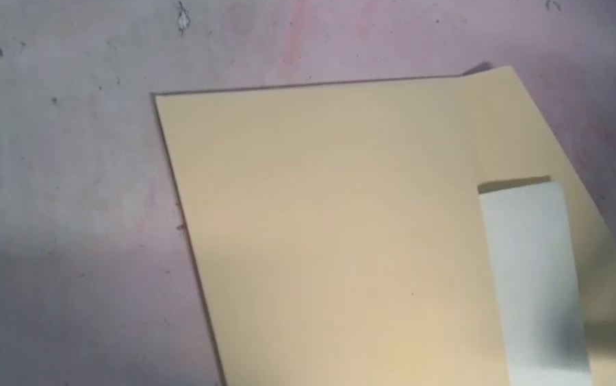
Which is more close to camera, the spot at pixel <302, 1> or the spot at pixel <276, 290>?

The spot at pixel <276, 290>.

How far would I have to move to get from the spot at pixel <398, 321> to the spot at pixel <336, 268> in a straight line?

0.026 m.

Along the viewing direction, how far away is the spot at pixel <295, 56>?

0.151 m.

Which one is deeper in the image, the spot at pixel <469, 64> or the spot at pixel <398, 321>?

The spot at pixel <469, 64>.

distance the spot at pixel <295, 56> and the spot at pixel <469, 64>

0.072 m.

